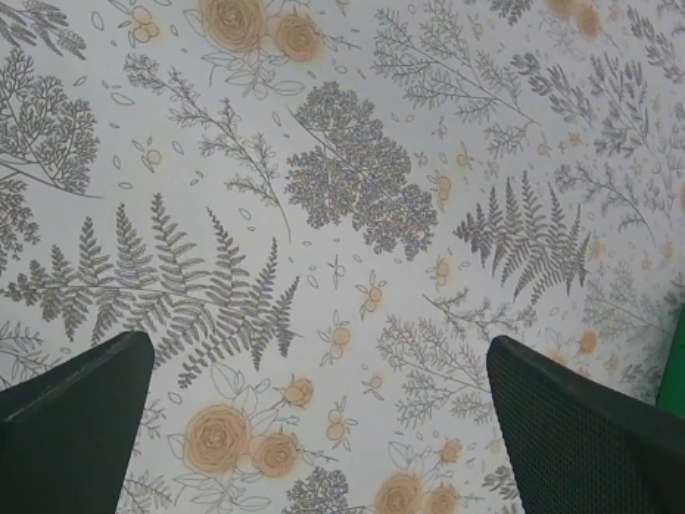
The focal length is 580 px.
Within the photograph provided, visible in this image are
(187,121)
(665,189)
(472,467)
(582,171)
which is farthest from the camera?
(665,189)

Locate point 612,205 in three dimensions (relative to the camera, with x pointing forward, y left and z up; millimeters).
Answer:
(519, -238, 45)

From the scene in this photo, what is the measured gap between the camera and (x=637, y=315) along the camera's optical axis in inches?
21.49

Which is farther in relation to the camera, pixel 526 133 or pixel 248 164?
pixel 526 133

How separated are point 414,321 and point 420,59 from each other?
17.8 centimetres

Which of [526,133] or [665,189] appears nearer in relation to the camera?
[526,133]

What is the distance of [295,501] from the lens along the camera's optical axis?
0.349 metres

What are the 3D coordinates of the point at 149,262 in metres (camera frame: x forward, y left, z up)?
(0.299, 0.101, -0.003)

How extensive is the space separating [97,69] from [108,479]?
22.8 centimetres

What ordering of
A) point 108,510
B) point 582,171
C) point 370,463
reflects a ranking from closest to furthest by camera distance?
1. point 108,510
2. point 370,463
3. point 582,171

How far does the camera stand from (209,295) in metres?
0.318

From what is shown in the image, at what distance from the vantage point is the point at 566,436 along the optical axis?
0.101m

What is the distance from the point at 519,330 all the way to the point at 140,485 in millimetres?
299

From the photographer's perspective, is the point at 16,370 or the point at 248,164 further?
the point at 248,164

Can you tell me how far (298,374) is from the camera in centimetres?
34.9

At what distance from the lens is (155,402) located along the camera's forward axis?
0.302 m

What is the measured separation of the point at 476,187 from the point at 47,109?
0.936 ft

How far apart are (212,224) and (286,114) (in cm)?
8.0

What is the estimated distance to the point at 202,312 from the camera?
12.42 inches

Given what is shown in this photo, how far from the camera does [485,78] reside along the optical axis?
0.430 metres

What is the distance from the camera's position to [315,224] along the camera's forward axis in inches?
13.93

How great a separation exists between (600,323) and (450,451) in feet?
0.640

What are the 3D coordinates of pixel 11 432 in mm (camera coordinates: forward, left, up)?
(82, 49, -26)
